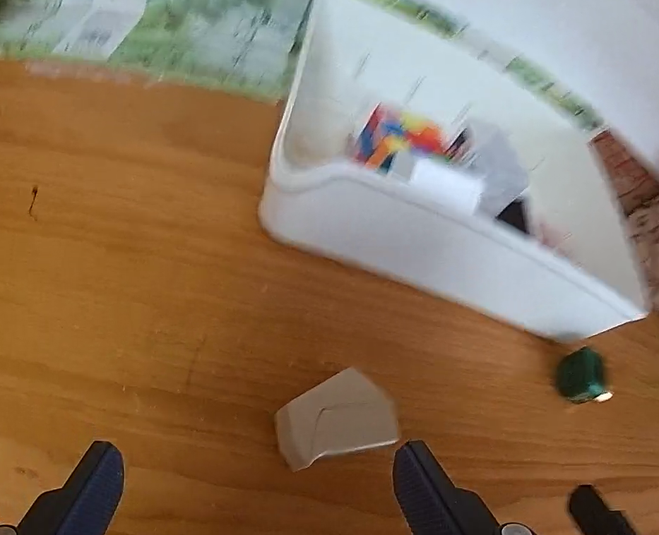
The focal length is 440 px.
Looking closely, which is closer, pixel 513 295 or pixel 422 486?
pixel 422 486

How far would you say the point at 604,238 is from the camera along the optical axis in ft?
1.126

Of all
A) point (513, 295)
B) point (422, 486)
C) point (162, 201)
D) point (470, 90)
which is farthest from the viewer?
point (470, 90)

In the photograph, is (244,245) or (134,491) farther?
(244,245)

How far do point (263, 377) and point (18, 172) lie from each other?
0.680 ft

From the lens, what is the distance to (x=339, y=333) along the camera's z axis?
256 mm

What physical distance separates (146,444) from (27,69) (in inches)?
12.57

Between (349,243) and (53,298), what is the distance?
17.2 cm

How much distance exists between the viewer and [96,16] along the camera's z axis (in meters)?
0.336

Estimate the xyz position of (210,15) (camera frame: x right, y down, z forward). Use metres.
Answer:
(-0.104, -0.255, 0.367)

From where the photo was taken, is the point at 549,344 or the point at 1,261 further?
the point at 549,344

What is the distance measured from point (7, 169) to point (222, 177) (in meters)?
0.148

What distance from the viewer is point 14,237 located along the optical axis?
204 millimetres

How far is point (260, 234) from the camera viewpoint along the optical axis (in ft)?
0.884

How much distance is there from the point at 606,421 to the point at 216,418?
351mm

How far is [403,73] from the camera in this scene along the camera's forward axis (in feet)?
1.293

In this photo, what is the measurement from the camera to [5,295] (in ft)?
0.611

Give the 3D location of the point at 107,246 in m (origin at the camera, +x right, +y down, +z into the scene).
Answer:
(-0.125, -0.015, 0.225)

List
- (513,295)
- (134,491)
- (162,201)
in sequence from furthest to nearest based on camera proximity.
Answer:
(513,295) → (162,201) → (134,491)

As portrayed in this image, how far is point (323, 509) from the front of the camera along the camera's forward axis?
0.654 ft

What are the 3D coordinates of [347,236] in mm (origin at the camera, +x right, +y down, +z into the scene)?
(11, -18, 254)

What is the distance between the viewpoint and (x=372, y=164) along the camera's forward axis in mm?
295

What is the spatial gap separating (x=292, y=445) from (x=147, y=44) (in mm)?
354
